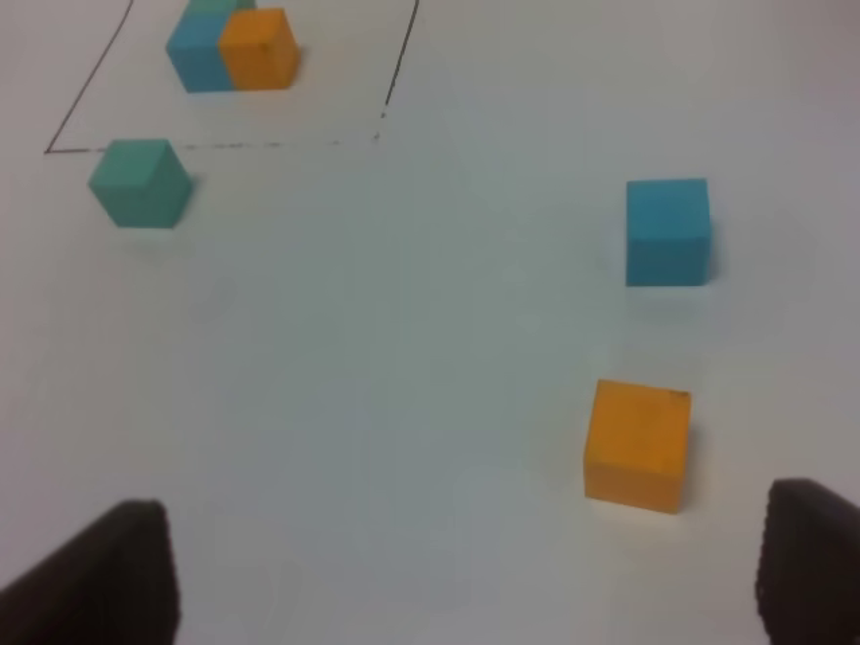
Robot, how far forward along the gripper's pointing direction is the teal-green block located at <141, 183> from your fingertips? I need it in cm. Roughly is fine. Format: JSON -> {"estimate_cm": 40}
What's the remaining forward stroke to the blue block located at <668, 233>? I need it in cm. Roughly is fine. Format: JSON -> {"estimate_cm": 29}
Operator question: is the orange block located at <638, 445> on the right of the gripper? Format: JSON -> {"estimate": true}
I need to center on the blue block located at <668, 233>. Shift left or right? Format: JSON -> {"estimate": "right"}
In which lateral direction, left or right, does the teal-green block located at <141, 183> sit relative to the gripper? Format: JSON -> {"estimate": "left"}
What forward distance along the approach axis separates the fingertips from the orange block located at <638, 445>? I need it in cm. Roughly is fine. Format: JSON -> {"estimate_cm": 20}
